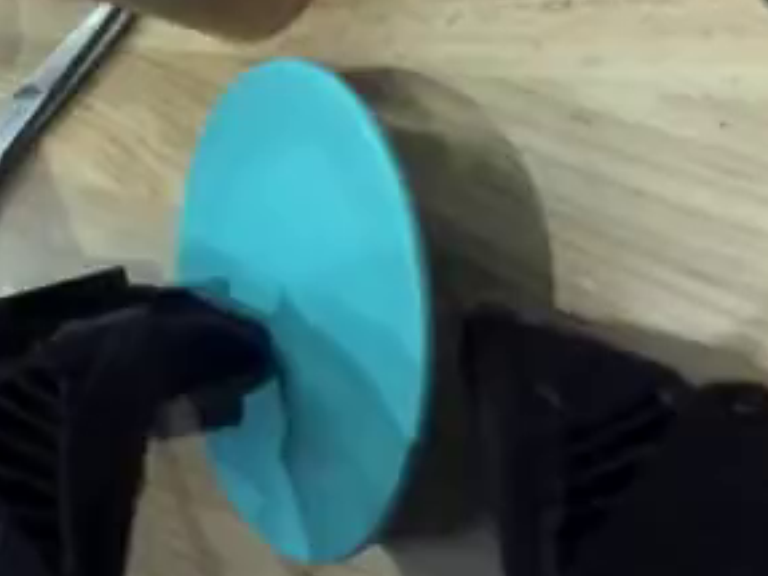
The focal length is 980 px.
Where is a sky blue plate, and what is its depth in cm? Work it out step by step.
Position in the image: (301, 237)
Edge pixels: (265, 66), (353, 553)
Apparent size = sqrt((353 - 265)^2 + (553 - 66)^2) = 495 px
True size: about 11.0 cm
Distance from the camera = focal length * true size / apparent size = 980 * 11.0 / 495 = 21.8 cm
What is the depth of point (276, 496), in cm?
23.3
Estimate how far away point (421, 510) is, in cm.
22.5
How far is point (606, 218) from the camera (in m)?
0.201
